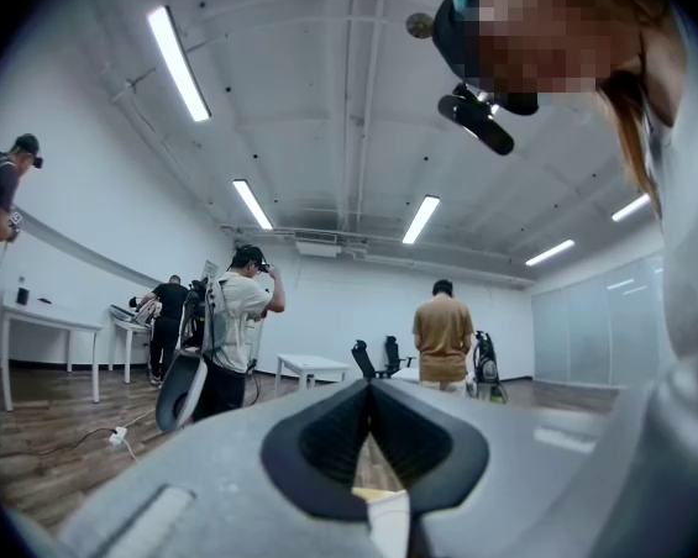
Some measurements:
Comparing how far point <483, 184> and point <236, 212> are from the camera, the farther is point <236, 212>.
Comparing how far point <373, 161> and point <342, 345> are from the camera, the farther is point <342, 345>.
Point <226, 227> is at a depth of 335 centimetres.
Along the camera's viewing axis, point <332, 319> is 347 centimetres out.
